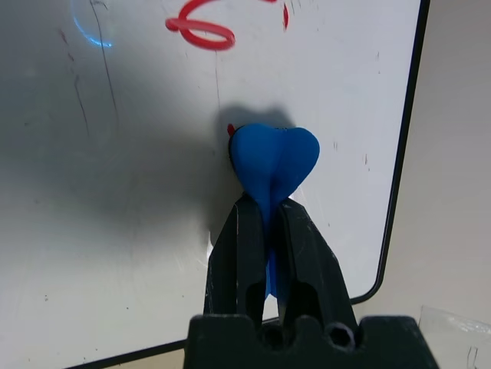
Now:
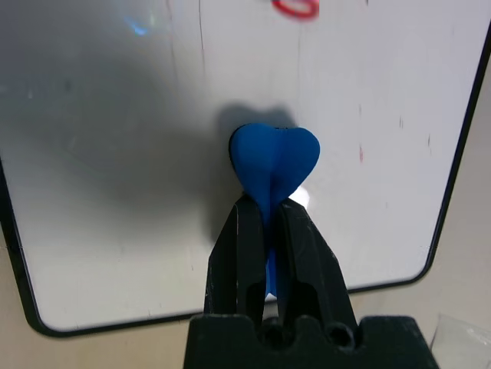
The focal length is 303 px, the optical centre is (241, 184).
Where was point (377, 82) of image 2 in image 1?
[324, 89]
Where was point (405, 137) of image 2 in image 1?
[359, 142]
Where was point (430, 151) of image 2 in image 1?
[386, 154]
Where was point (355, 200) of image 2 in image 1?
[313, 210]
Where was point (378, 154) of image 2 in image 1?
[333, 162]
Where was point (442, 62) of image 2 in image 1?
[389, 64]
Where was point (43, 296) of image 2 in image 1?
out of view
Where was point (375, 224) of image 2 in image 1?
[337, 231]
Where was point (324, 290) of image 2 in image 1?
on the gripper
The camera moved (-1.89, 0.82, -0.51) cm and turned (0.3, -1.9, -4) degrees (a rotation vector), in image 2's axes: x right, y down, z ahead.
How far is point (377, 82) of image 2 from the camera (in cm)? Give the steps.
Match in image 1: (324, 89)
Lens distortion: small
With the camera's turn undone = (324, 89) rotated by (-0.3, 1.9, 4) degrees = (341, 96)
Parallax in x = 341 - 377 = -36 px
Pixels from centre = 341 - 241 = 100 px
Depth = (focal length · move right - pixels from centre · move ahead) / parallax = (303 · (-1.89) - 100 · (-0.51)) / (-36) = (-572.67 - (-51)) / (-36) = -521.67 / (-36) = 14.5 cm
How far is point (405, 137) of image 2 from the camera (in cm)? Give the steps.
Match in image 1: (359, 142)
Lens distortion: small
With the camera's turn undone = (359, 142) rotated by (-0.3, 1.9, 4) degrees = (373, 152)
Parallax in x = 373 - 405 = -32 px
Pixels from centre = 373 - 241 = 132 px
Depth = (focal length · move right - pixels from centre · move ahead) / parallax = (303 · (-1.89) - 132 · (-0.51)) / (-32) = (-572.67 - (-67.32)) / (-32) = -505.35 / (-32) = 15.8 cm
